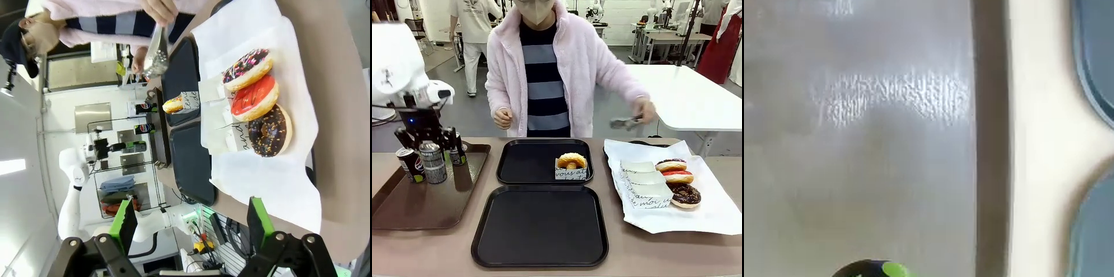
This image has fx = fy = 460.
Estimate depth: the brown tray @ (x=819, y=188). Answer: about 11.6in
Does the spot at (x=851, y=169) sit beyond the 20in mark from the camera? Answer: no
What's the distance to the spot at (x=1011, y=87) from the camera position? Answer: about 11.0in
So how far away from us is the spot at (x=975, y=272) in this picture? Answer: about 12.4in
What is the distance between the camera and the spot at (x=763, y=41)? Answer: about 10.9in
